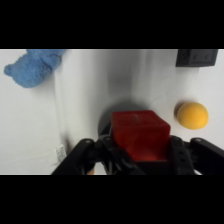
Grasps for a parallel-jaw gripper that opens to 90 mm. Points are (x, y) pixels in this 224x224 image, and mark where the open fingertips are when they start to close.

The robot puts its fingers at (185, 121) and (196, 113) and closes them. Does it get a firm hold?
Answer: No

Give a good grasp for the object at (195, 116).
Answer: [[180, 130], [198, 98]]

